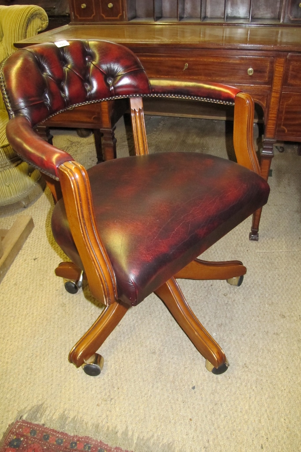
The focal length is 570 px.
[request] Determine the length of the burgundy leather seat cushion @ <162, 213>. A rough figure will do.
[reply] 49 centimeters
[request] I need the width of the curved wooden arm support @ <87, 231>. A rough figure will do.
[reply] 5 centimeters
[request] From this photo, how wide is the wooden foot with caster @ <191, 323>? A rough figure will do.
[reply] 5 centimeters
